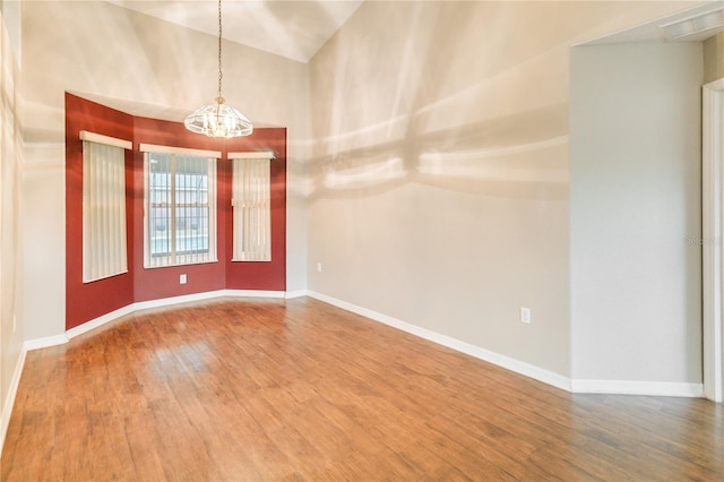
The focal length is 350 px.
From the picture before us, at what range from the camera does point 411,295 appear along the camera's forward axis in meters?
4.08

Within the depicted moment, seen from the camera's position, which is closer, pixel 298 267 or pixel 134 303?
pixel 134 303

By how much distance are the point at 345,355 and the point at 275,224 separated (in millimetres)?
2966

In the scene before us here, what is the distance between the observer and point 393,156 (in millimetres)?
4277

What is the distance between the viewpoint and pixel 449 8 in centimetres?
349

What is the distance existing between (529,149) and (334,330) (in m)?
2.82

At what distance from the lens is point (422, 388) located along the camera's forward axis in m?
2.79

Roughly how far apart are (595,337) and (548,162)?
142 cm

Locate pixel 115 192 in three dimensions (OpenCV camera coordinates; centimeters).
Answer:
(-323, -63, 461)

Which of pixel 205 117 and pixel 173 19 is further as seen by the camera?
pixel 173 19

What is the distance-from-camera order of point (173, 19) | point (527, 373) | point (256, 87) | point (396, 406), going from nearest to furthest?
point (396, 406) → point (527, 373) → point (173, 19) → point (256, 87)

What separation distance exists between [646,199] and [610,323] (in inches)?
38.3

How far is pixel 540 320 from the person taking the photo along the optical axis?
2.92 metres

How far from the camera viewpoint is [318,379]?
2945 millimetres

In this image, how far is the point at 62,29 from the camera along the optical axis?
3699 millimetres

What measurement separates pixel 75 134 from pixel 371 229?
3590 millimetres

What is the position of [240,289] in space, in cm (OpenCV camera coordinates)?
(-201, 80, 580)

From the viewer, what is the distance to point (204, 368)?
3.14 metres

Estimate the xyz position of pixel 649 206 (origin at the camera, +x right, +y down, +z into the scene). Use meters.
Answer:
(2.16, -0.26, 2.63)

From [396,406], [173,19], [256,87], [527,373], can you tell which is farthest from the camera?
[256,87]

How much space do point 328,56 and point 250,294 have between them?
156 inches

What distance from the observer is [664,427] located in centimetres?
225
